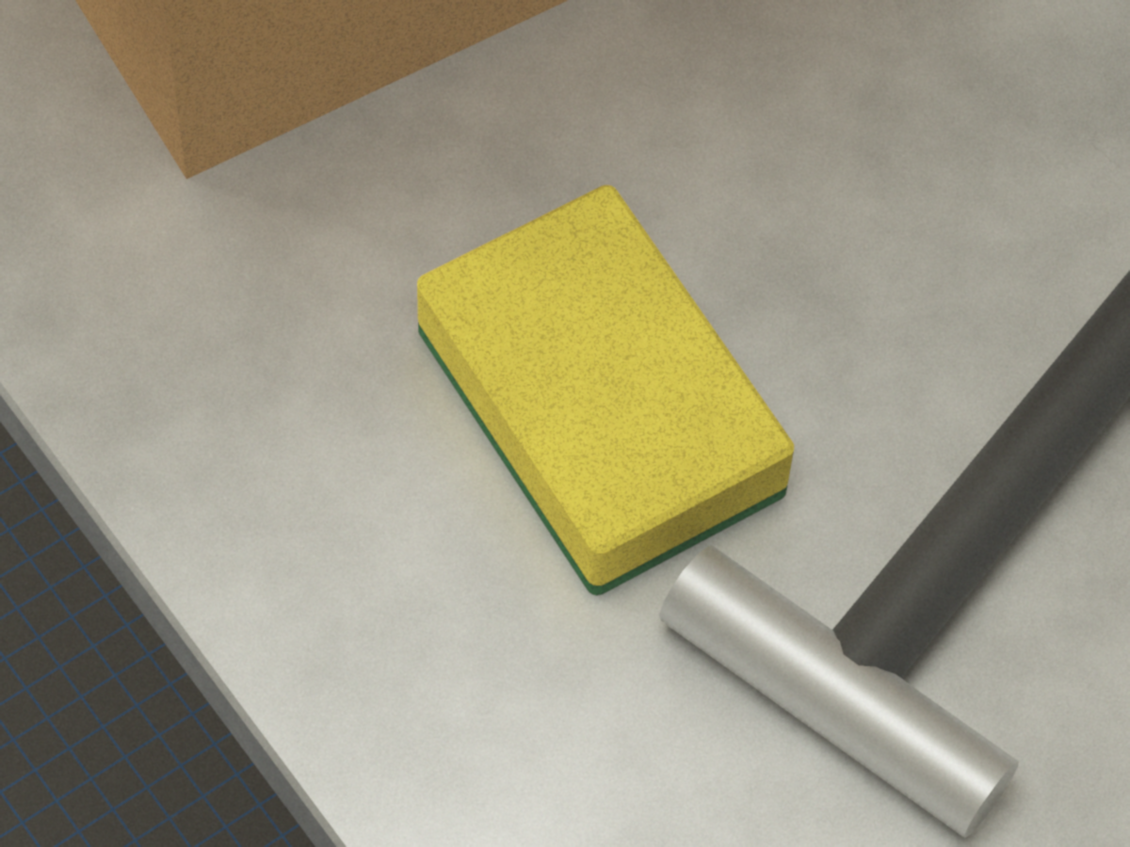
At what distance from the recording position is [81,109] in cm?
116.7

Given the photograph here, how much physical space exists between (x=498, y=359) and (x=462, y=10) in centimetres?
13.3

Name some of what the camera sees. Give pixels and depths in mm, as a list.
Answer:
- hammer (915, 594): 1067 mm

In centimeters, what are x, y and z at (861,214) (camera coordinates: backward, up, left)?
(-115.6, 6.6, -9.4)

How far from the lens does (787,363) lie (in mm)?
1131

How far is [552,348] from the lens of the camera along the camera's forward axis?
1094 millimetres

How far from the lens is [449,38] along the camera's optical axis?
3.842 feet

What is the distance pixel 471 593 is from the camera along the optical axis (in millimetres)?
1091

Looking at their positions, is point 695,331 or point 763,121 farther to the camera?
point 763,121

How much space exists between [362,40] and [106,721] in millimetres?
749

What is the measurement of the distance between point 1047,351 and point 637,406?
13.8 centimetres

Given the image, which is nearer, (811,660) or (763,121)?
(811,660)

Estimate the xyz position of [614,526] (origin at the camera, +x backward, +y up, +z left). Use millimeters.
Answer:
(-1067, -30, -14)

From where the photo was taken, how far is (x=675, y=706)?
3.530ft

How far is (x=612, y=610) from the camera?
109.0cm

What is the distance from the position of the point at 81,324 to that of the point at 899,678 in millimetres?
277

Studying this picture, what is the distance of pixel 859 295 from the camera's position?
114.2 cm
